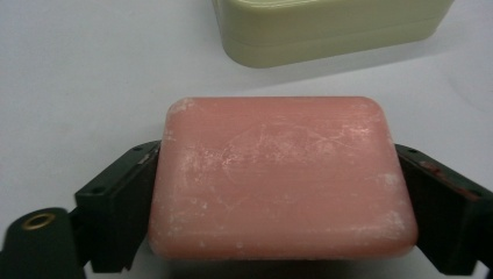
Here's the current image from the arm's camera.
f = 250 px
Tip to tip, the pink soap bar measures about 6.7cm.
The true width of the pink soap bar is 4.4cm.
